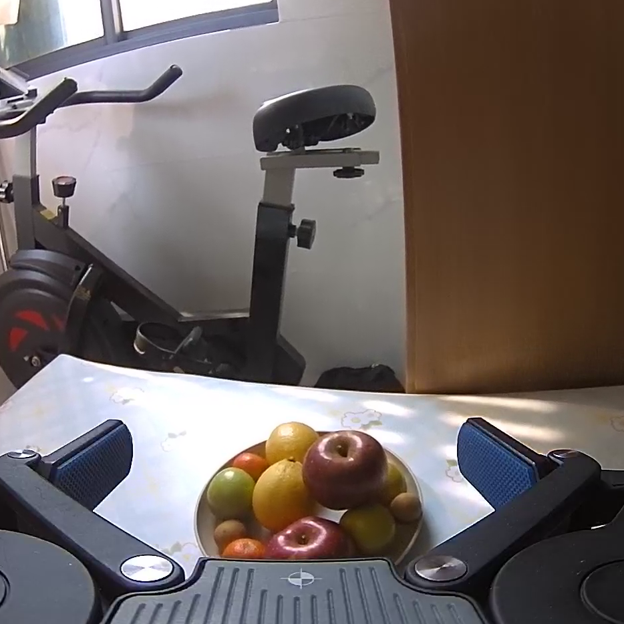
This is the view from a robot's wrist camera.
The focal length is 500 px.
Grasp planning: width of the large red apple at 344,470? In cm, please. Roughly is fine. 7 cm.
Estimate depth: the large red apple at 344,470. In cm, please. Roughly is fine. 35 cm.
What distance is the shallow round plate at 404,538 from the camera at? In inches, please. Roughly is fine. 14 in.
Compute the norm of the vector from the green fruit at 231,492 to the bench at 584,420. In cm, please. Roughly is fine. 38 cm.
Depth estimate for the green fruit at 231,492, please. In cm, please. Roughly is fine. 40 cm.
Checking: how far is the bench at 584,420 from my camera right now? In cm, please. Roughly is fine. 47 cm.
